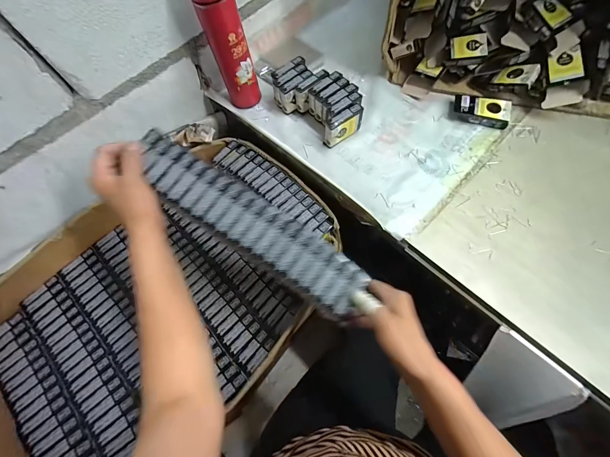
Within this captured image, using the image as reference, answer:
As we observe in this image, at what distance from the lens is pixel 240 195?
36.7cm

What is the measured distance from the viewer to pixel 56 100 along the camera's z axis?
1.389 feet

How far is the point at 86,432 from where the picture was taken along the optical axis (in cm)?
42.0

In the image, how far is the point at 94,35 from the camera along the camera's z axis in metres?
0.407

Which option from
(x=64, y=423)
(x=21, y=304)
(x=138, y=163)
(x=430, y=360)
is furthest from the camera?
(x=21, y=304)

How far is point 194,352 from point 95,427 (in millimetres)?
259

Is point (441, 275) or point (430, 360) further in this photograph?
point (441, 275)

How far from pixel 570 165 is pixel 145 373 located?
76.5 centimetres

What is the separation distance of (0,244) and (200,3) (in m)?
0.524

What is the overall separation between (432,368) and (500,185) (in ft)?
1.136

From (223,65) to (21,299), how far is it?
55.1 cm

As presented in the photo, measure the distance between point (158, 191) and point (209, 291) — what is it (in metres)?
0.227

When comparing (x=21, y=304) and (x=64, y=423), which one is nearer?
(x=64, y=423)

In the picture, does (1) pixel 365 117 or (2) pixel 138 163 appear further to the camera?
(1) pixel 365 117

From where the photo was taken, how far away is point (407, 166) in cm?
50.4

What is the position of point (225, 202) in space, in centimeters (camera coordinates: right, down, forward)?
(-10.2, -3.4, 36.5)

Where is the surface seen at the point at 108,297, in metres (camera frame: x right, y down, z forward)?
(-0.357, 0.126, 0.514)

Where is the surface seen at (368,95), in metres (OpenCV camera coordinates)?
(0.126, -0.266, 0.567)

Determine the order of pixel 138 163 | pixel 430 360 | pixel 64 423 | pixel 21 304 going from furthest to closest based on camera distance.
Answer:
pixel 21 304 > pixel 64 423 > pixel 138 163 > pixel 430 360

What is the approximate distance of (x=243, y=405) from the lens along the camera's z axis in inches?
38.08

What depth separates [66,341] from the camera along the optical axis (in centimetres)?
48.0

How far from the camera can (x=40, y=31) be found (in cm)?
36.6

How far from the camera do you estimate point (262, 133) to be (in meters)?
0.550
